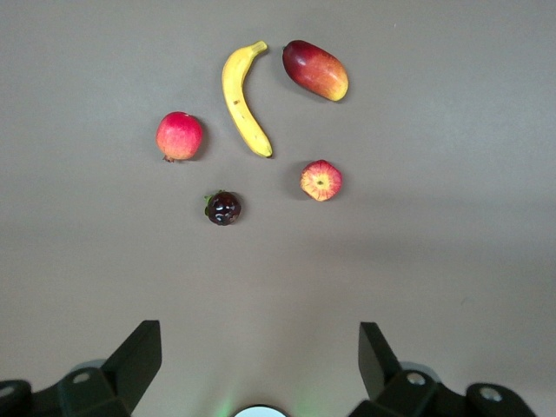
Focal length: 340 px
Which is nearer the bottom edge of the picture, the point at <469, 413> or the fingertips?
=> The point at <469, 413>.
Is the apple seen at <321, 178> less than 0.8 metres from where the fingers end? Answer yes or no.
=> Yes.
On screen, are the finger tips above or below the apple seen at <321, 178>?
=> Below.
